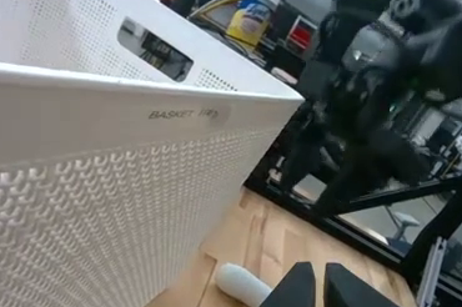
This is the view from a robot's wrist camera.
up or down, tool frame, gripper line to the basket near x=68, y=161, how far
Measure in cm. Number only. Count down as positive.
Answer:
-3.1
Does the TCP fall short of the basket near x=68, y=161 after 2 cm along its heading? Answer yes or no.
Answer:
no
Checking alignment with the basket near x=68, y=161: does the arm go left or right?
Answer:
left
